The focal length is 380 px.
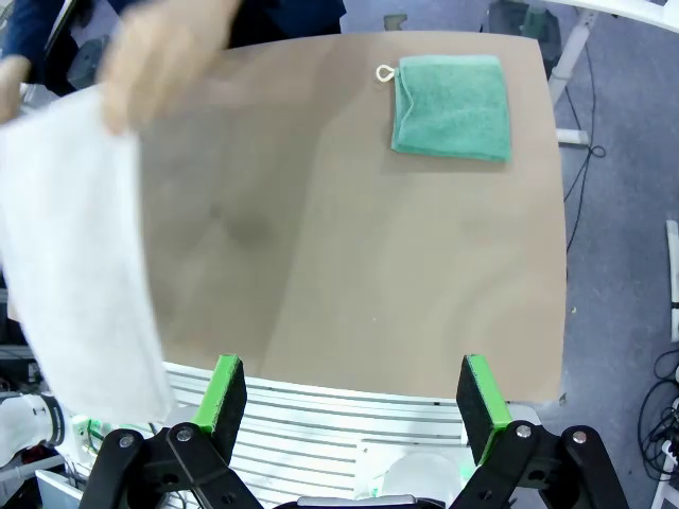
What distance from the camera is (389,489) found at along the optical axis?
53.7cm

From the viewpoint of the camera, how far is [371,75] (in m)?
0.59

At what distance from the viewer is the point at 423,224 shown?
1.752 ft

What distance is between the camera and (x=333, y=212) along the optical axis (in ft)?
1.85

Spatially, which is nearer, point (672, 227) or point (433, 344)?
point (433, 344)

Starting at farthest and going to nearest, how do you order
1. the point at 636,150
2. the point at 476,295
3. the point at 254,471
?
the point at 636,150 > the point at 254,471 > the point at 476,295

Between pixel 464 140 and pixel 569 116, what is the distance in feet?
4.05

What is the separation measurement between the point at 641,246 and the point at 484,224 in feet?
4.04

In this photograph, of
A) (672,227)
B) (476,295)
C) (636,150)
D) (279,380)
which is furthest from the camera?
(636,150)

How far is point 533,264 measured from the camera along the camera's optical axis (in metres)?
0.49

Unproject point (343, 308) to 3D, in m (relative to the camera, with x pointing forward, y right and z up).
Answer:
(0.541, 0.003, -0.064)

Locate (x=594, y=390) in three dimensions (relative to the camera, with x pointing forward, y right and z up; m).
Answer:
(1.188, 0.968, -0.489)

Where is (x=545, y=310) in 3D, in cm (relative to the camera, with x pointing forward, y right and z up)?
(48.1, 28.4, -6.6)

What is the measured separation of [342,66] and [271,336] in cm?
46.1

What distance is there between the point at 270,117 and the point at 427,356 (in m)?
0.46

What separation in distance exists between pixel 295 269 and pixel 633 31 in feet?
7.10

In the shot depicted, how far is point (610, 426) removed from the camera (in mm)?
1145

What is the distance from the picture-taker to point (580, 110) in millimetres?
1344

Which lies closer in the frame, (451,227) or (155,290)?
(451,227)

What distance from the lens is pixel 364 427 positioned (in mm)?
643

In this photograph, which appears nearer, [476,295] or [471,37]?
[476,295]

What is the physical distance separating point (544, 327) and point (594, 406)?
108.6 centimetres

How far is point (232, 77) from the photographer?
0.65 m
